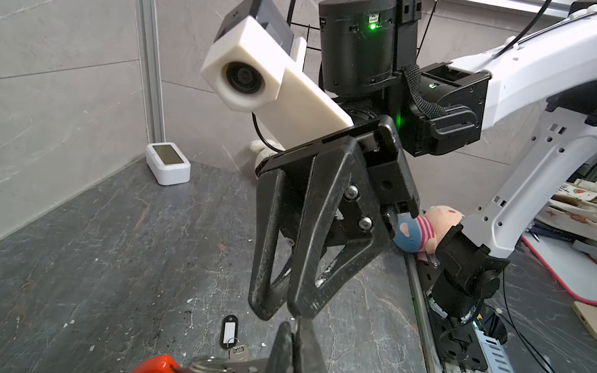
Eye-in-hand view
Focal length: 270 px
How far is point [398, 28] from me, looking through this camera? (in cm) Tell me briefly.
I'd say 20 cm.
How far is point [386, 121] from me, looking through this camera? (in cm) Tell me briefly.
I'd say 15 cm.
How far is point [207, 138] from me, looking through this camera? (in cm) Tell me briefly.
I'd say 79 cm.
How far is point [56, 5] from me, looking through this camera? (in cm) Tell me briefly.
I'd say 47 cm.
